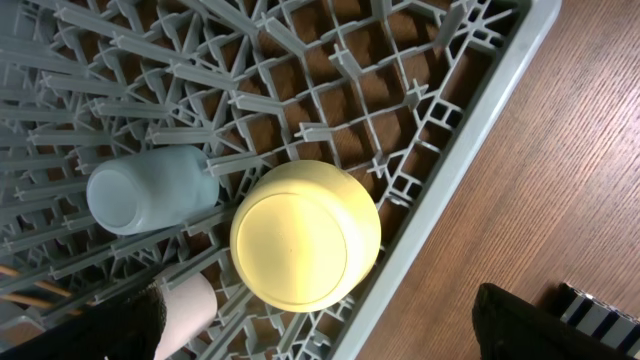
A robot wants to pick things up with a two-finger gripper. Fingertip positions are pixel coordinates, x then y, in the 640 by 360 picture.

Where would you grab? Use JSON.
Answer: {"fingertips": [[215, 151], [241, 174]]}

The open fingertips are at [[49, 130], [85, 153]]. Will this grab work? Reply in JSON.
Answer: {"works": true}

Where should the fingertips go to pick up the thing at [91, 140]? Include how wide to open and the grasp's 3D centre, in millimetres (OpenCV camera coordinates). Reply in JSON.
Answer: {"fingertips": [[67, 120], [75, 155]], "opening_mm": 36, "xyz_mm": [-249, -41, 326]}

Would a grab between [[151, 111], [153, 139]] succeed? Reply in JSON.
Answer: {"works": false, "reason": "slips"}

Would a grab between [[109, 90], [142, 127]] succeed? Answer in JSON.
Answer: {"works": false, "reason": "slips"}

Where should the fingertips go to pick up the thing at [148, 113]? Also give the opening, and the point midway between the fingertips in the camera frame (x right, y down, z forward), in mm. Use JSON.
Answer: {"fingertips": [[125, 82], [126, 135]], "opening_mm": 54, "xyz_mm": [-198, -72, 334]}

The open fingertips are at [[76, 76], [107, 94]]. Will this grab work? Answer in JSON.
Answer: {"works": false, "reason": "too_narrow"}

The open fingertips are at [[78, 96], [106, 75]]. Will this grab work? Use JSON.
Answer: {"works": false, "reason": "finger_hits_object"}

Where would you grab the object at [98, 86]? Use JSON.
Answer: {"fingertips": [[84, 102], [85, 69]]}

